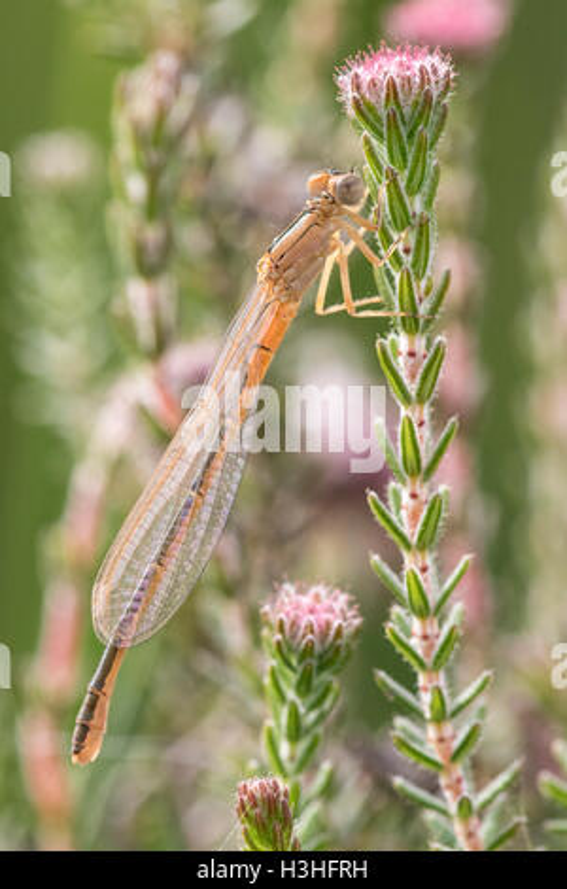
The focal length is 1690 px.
(1) From where this photo was taken, how far away is the green leaf at (394, 375)?
a. 37 cm
b. 18 cm
c. 78 cm
d. 8 cm
Solution: d
(2) Can you tell how far the orange damselfly at (214, 471) is from the camera?
a. 11 cm
b. 6 cm
Solution: a
(3) Say which is more distant from the camera: pixel (137, 303) or the clustered pink florets at (399, 70).
a. pixel (137, 303)
b. the clustered pink florets at (399, 70)
Solution: a
(4) The orange damselfly at (214, 471) to the green leaf at (394, 375), how far, in centimeters? Round it.
Solution: 3 cm
(5) how far pixel (566, 265) from the clustered pink florets at (399, 70)
a. 5 cm
b. 3 cm
Solution: a
